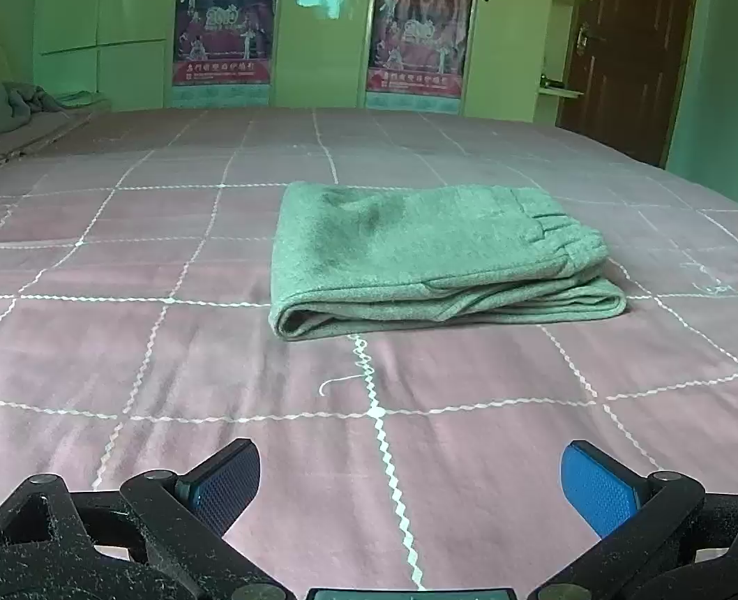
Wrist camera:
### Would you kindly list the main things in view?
A folded garment on a checked bedcover, two posters, a door, some crumpled fabric and the gripper's two fingers are in view.

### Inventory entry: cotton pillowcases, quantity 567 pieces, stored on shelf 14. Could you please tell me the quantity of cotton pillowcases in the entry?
567 pieces

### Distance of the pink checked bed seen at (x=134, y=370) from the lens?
32.4 cm.

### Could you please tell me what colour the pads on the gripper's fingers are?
Blue

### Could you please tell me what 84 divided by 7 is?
12

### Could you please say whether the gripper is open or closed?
It is open.

